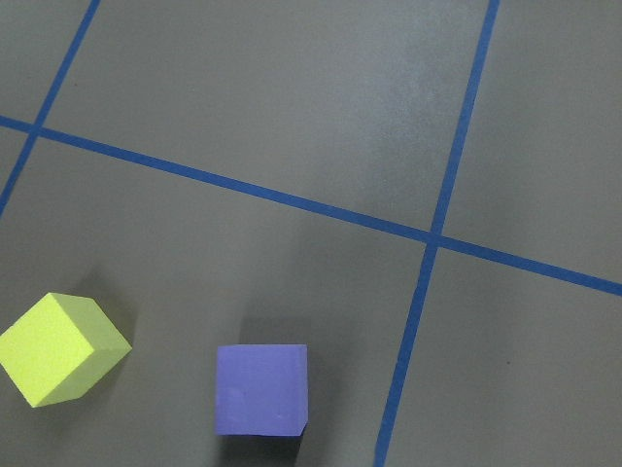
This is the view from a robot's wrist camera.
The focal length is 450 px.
The spot at x=603, y=280 or the spot at x=47, y=171: which one is nearer the camera?

the spot at x=603, y=280

Give the depth of the spot at x=120, y=134 relative to the camera. Round it. Say it as you would aloud.

forty-four centimetres

If I'm looking through this camera, how far away is the spot at x=264, y=132? Round it. Say it as you would aloud.

forty-three centimetres

Guess how far the spot at x=89, y=132 is from the lens. Round it. Say it as you would aloud.

forty-four centimetres

Compute the depth of the spot at x=368, y=196 in camera coordinates. Round it. Say it as you would aloud.

forty-one centimetres

From where this photo was taken, how far away is the spot at x=10, y=321? Round it. Say it as you would aloud.

forty-one centimetres

